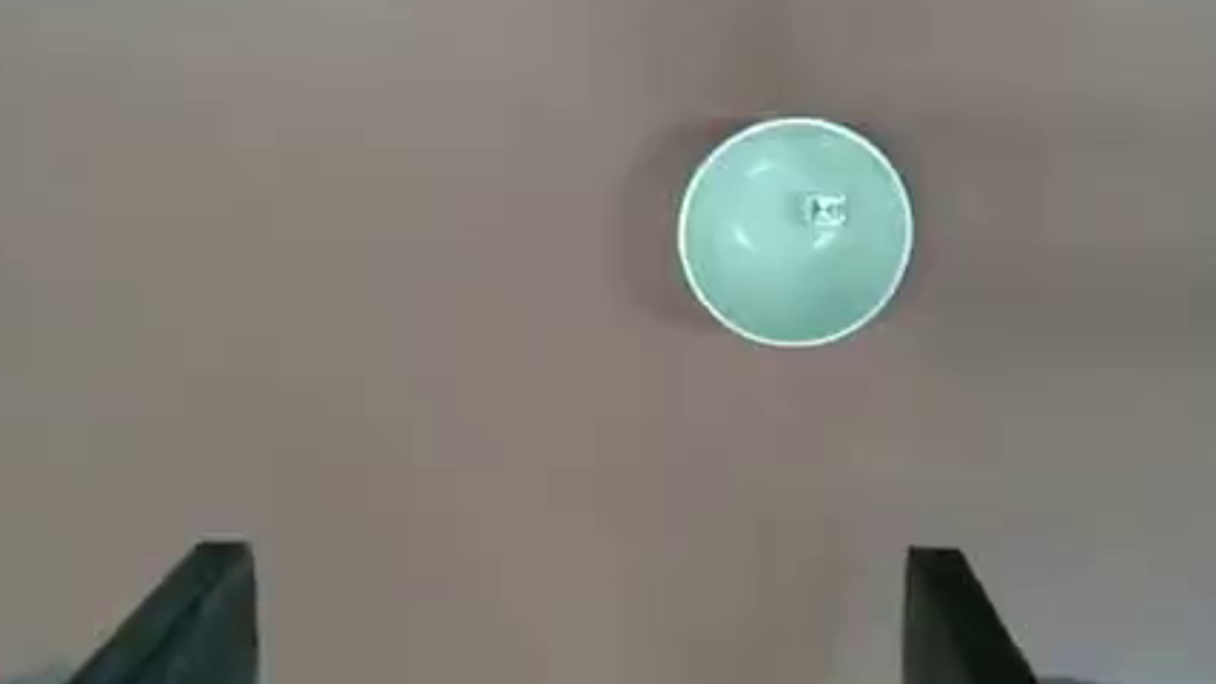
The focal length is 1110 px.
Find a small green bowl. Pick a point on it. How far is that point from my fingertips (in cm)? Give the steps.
Where the fingertips would meet: at (587, 565), depth: about 15.6 cm
Small green bowl: at (798, 232), depth: about 61.4 cm
Forward = object depth - fingertip depth = 61.4 - 15.6 = 45.8 cm
Right of the fingertips: about 9.3 cm
Down from the fingertips: about -3.6 cm
Distance = sqrt(forward^2 + right^2 + down^2) = sqrt(45.8^2 + 9.3^2 + (-3.6)^2) = 46.9 cm
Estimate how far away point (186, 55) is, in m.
0.616
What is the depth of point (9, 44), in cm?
61.6
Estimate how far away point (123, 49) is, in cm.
61.6
